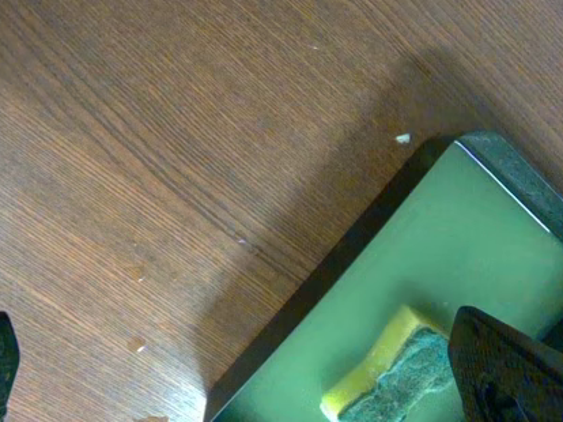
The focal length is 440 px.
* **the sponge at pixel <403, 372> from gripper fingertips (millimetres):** 248
